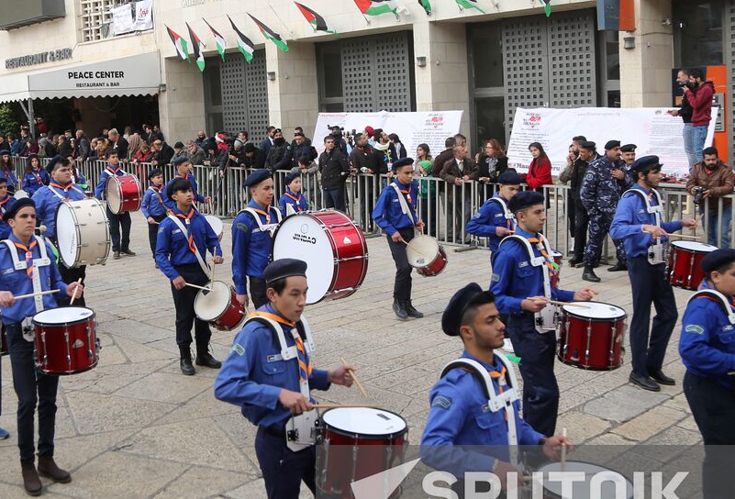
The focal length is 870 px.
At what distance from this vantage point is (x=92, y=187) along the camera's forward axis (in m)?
22.4

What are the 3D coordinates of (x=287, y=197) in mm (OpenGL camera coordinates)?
(-951, 617, -10307)

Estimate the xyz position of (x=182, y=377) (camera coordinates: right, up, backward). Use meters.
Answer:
(-1.85, -1.28, -8.64)

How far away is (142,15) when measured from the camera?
2804 cm

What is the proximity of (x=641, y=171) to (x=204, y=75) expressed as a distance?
22.0 metres

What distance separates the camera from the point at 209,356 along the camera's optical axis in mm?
9017

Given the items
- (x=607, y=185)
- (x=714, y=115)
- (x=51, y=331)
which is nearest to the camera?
(x=51, y=331)

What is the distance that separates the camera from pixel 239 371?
4.41m

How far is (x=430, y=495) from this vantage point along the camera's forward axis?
6.02 m

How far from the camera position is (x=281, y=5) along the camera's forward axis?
2386cm

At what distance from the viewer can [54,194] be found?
1148 cm

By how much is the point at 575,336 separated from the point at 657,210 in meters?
2.48

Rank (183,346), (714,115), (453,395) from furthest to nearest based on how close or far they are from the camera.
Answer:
(714,115) > (183,346) > (453,395)

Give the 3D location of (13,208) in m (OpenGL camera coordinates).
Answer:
(-2.74, 0.31, -6.49)

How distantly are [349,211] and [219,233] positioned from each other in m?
7.24

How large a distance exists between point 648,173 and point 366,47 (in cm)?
1602

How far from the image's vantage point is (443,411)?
12.9 ft

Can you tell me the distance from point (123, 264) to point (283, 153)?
4.97 metres

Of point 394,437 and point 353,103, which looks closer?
point 394,437

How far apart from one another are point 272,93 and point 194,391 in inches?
691

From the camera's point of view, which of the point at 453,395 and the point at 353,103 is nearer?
the point at 453,395

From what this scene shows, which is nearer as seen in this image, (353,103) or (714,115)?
(714,115)

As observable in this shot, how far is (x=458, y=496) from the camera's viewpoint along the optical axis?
3921 millimetres
